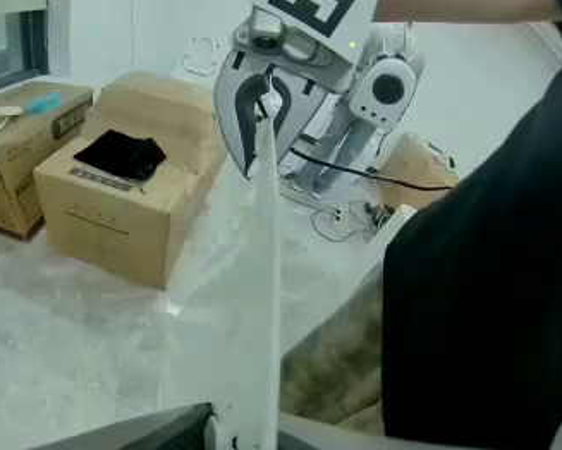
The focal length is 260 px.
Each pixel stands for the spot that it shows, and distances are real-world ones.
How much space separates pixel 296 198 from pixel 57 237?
1.75 m

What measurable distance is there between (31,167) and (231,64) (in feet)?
3.90

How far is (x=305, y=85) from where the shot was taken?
0.22 m

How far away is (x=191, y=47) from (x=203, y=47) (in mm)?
138

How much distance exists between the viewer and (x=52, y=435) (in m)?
0.44

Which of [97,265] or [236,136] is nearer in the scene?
[236,136]

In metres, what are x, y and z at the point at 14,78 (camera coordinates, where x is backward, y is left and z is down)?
(-1.264, 1.933, -1.294)

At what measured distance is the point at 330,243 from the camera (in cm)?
191.8

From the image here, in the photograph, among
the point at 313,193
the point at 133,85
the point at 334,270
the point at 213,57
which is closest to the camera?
the point at 133,85

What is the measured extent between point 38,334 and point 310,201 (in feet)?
6.79

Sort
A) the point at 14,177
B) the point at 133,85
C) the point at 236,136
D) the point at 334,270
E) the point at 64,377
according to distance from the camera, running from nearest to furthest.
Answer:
the point at 236,136
the point at 64,377
the point at 14,177
the point at 133,85
the point at 334,270

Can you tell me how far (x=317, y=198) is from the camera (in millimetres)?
2316

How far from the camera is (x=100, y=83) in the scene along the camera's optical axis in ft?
6.59

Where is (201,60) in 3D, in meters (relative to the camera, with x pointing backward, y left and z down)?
(-2.718, 0.802, -1.918)

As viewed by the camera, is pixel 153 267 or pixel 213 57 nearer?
pixel 153 267

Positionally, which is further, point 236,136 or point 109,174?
point 109,174

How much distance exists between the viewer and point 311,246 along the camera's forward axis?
1.80 m

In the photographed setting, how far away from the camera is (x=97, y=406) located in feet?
1.94

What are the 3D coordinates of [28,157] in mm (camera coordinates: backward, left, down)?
(-775, 1031, -346)

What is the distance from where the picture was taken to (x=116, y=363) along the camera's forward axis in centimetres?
73.3

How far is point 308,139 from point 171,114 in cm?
228.3

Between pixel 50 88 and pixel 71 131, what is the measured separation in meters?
0.34

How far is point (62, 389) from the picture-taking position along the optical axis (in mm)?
566
